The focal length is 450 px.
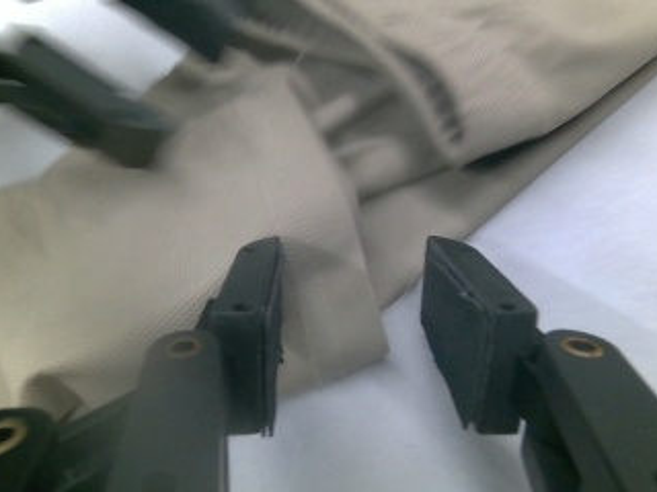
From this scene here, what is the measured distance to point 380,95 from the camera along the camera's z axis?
115 millimetres

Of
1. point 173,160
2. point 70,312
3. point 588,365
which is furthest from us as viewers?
point 173,160

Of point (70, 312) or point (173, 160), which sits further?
point (173, 160)

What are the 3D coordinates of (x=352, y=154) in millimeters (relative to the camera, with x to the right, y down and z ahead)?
(6, -23, 114)

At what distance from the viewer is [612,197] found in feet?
0.40

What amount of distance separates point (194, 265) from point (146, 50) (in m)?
0.14

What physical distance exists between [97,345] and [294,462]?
0.06m

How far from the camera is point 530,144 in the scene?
0.13 metres

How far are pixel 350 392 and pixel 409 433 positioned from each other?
18mm

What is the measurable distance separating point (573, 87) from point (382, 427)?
0.10 metres

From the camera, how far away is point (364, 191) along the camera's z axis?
0.362ft

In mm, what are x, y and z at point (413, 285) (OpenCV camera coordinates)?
(20, 9, 104)

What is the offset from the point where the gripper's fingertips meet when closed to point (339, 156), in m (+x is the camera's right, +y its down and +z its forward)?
(-0.002, -0.029, 0.002)

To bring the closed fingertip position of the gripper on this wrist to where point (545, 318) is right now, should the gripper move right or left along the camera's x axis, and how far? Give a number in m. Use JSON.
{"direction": "right", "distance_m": 0.049}

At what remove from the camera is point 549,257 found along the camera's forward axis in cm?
11.9

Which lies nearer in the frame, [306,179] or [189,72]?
[306,179]

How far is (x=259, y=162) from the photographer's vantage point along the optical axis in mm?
107

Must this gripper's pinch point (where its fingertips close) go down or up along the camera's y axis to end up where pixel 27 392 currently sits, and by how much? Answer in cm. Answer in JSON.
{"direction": "down", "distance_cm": 2.5}

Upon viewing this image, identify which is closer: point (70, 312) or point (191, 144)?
point (70, 312)

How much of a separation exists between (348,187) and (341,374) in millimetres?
47

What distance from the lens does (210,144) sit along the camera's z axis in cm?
11.8

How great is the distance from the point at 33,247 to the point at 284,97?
76mm

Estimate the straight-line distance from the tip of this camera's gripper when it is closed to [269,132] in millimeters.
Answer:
41

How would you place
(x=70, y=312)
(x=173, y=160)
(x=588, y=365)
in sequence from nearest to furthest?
(x=588, y=365) < (x=70, y=312) < (x=173, y=160)

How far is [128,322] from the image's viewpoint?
9.1cm

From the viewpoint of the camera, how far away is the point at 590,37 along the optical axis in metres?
0.12

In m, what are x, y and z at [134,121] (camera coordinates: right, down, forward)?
(-0.042, -0.027, 0.094)
